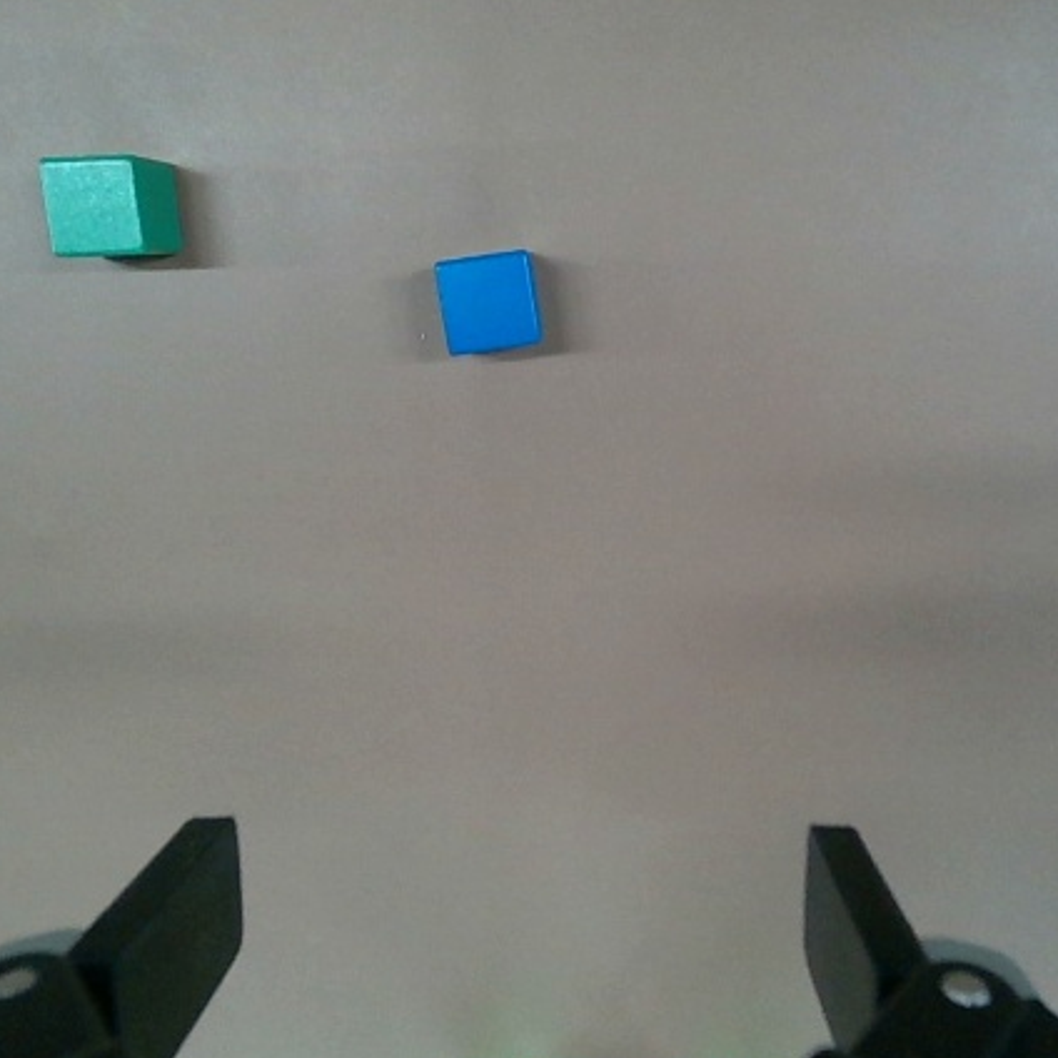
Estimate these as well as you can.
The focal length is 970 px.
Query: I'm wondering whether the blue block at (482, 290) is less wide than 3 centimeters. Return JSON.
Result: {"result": false}
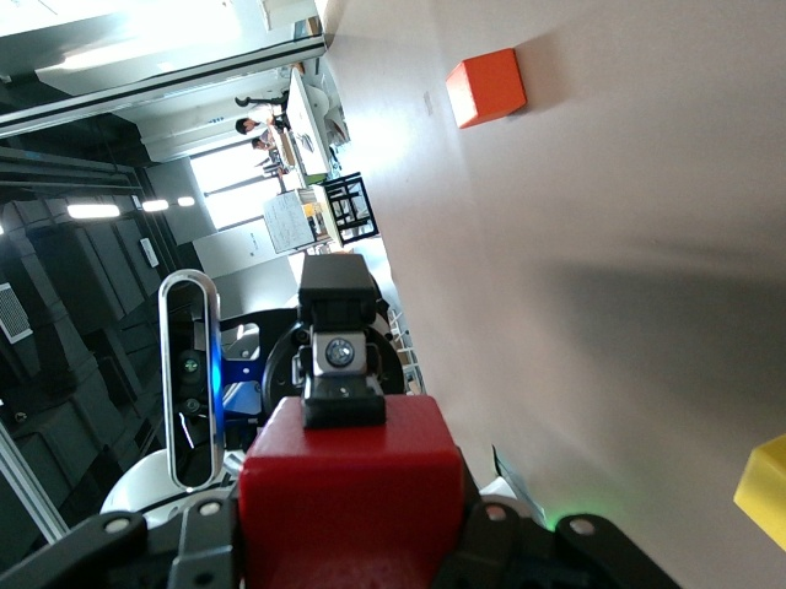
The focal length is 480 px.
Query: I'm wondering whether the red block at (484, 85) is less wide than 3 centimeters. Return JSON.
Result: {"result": false}
